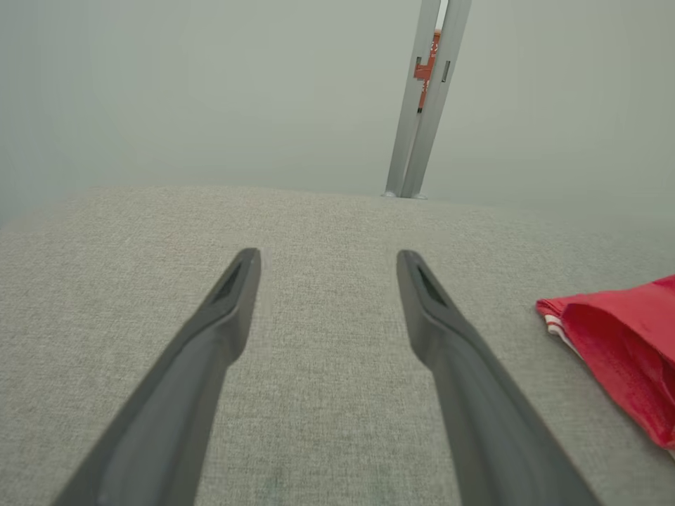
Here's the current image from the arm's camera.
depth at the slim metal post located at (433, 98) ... 0.64 metres
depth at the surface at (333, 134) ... 0.67 metres
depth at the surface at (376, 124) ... 0.66 metres
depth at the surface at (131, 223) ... 0.31 metres
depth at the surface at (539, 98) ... 0.65 metres
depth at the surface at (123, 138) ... 0.65 metres
